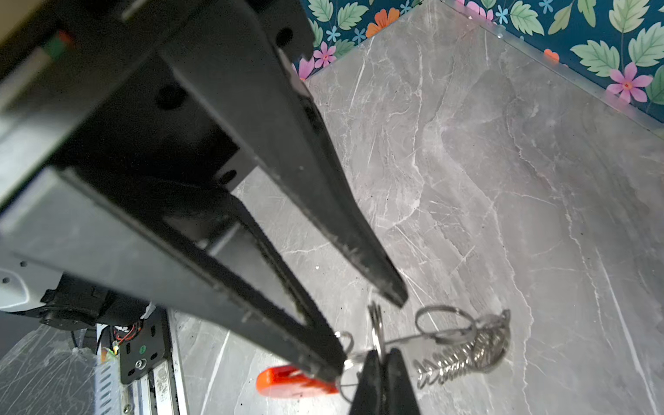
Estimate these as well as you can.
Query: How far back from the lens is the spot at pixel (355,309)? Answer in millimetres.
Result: 390 mm
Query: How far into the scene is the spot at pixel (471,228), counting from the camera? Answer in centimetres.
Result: 37.3 cm
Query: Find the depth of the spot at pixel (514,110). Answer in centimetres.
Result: 42.0 cm
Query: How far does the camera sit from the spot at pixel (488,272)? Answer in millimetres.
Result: 342 mm
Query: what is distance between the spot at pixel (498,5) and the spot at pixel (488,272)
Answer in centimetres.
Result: 48.4 cm
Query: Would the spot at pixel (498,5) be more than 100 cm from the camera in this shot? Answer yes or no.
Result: no
